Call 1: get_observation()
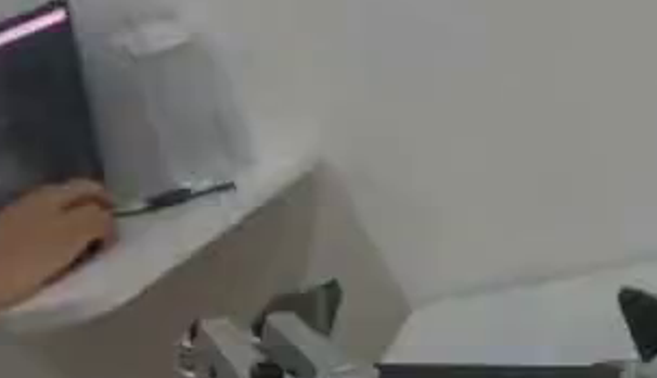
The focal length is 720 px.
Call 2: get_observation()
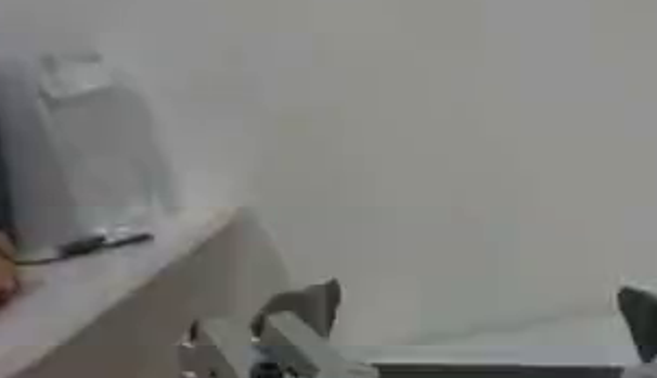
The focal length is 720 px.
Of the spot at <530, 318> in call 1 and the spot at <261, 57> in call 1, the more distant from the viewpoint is the spot at <261, 57> in call 1.
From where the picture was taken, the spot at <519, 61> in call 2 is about 70 centimeters away.
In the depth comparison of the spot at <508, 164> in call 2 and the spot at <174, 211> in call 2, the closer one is the spot at <508, 164> in call 2.
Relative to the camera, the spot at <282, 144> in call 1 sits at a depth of 87 centimeters.
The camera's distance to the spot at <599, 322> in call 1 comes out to 64 centimeters.
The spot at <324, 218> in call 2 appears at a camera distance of 83 centimeters.
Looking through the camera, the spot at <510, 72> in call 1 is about 72 centimeters away.
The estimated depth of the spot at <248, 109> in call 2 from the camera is 83 centimeters.
